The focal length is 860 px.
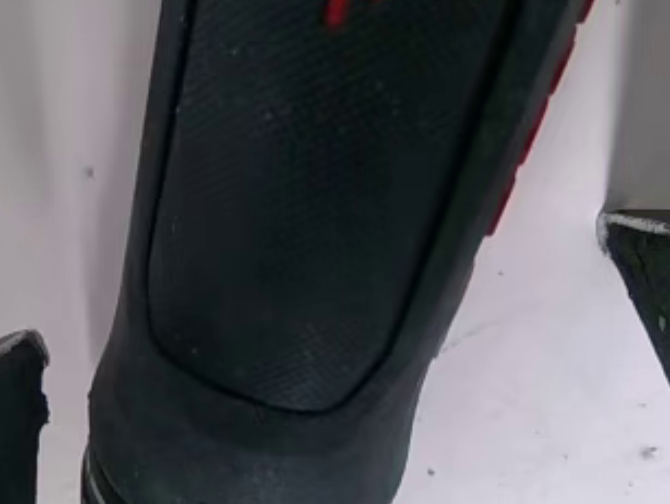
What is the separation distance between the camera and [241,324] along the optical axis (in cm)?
8.0

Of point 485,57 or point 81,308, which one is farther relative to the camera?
point 81,308

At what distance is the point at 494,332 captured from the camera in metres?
0.107

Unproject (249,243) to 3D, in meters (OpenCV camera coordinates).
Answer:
(-0.008, -0.001, 0.076)

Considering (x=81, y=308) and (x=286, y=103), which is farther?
(x=81, y=308)

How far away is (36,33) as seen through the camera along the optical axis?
0.292 feet

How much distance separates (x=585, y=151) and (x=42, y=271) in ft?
0.219

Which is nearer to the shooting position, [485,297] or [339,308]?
[339,308]

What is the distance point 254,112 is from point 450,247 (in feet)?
0.069

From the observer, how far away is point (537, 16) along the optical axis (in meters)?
0.066

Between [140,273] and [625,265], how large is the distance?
5.5 centimetres

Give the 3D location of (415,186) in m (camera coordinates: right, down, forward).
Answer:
(0.006, -0.005, 0.071)

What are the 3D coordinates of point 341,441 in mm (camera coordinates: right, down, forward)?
(0, 19, 87)

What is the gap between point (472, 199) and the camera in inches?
2.87

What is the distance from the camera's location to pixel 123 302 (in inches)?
3.58

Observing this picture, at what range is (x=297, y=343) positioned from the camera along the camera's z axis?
8.0 cm

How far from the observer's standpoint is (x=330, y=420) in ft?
0.278

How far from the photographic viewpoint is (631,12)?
8.7cm

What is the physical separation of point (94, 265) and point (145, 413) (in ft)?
0.076

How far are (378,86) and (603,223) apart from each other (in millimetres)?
45
